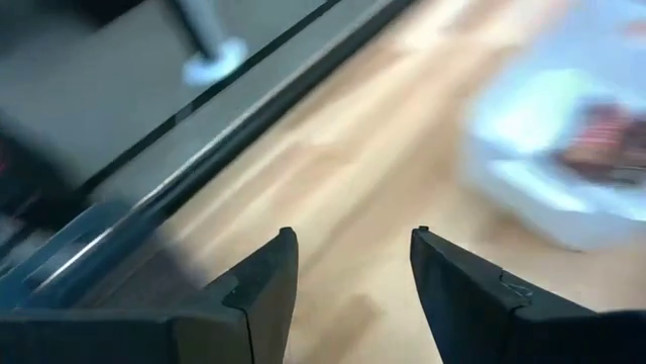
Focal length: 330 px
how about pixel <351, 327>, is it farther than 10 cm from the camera yep
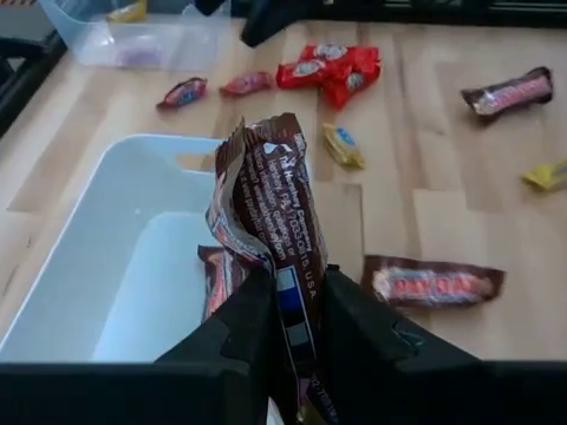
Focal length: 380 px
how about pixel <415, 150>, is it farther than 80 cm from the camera nope
